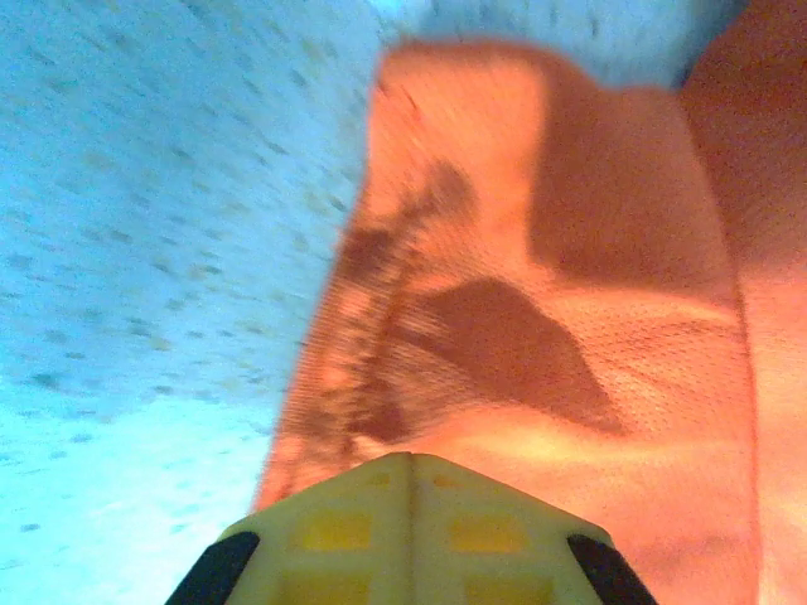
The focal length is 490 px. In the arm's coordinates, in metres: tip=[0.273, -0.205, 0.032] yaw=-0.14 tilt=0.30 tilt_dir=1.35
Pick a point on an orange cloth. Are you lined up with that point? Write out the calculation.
Orange cloth: at (564, 309)
Where the gripper would land: (408, 439)
Offset right in the image ≈ 0.034 m
Offset up in the image ≈ 0.030 m
Image right, in the arm's axes = (cos(yaw), sin(yaw)) = (cos(-0.14), sin(-0.14)) = (0.990, -0.140)
Image up, in the arm's axes = (-sin(yaw), cos(yaw)) = (0.140, 0.990)
Move = offset right × image right + offset up × image up = 0.034 × (0.990, -0.140) + 0.030 × (0.140, 0.990) = (0.038, 0.025) m
Goal = tip + move = (0.273, -0.205) + (0.038, 0.025) = (0.311, -0.180) m
Length of the move = √(0.038² + 0.025²) = 0.045 m
Lined up (within 0.02 m)? 0.045 ≥ 0.02, so no
